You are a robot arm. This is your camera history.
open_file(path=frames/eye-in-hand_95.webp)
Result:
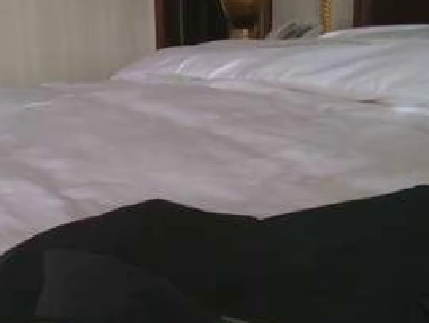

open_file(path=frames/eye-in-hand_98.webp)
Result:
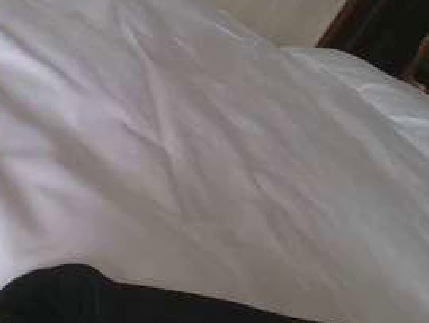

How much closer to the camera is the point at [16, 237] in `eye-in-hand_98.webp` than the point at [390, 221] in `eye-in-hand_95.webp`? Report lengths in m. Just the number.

0.313

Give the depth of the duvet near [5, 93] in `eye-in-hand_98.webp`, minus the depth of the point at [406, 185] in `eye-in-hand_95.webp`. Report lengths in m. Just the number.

-0.347

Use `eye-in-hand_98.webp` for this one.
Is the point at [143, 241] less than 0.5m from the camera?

yes

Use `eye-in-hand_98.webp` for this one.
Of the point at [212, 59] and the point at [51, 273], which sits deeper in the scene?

point at [212, 59]

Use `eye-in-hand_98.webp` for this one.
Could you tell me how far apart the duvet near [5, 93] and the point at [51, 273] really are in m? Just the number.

0.167

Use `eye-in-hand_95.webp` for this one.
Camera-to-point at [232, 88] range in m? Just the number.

1.422

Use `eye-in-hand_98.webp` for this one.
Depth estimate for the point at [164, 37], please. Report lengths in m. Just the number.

0.707

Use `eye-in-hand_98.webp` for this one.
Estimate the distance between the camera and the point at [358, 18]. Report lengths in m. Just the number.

3.765

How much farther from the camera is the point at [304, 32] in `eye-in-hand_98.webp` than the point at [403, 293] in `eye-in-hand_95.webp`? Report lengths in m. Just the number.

3.437

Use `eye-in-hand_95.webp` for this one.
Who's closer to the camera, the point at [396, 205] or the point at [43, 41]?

point at [396, 205]

